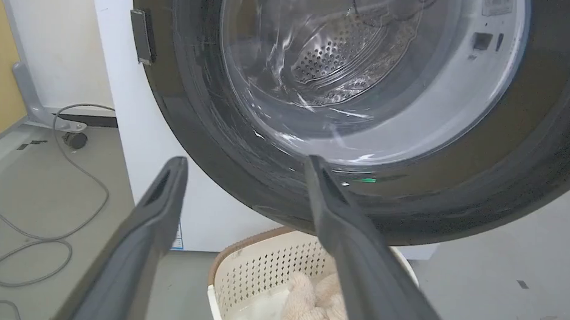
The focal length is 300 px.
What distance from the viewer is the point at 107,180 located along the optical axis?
2.638ft

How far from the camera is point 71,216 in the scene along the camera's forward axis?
0.687m

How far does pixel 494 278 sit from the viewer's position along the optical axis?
2.316 feet

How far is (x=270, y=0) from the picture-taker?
384mm

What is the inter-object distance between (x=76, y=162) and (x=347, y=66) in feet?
2.788

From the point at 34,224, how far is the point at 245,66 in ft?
2.180

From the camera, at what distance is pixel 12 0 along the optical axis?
740mm

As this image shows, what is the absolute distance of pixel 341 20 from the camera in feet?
1.386

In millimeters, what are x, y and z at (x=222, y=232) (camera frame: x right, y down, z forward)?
(-128, 147, 588)

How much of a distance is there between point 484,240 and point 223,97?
0.762m

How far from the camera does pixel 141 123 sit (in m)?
0.429

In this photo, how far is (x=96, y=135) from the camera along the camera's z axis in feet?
3.201

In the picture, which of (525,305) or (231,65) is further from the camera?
(525,305)

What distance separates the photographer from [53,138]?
36.68 inches

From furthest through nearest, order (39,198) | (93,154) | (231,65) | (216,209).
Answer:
(93,154) > (39,198) > (216,209) > (231,65)

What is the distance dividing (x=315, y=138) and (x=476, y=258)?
557 mm

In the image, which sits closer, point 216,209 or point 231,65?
point 231,65

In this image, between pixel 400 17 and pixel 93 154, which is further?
pixel 93 154

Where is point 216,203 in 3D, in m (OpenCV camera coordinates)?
(-0.128, 0.082, 0.540)

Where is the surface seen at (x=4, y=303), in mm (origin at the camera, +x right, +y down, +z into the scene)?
(-537, 280, 502)

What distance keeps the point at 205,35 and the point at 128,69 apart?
0.397ft

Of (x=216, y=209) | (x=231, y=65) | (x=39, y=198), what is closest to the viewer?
(x=231, y=65)

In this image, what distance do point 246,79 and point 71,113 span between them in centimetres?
88.5
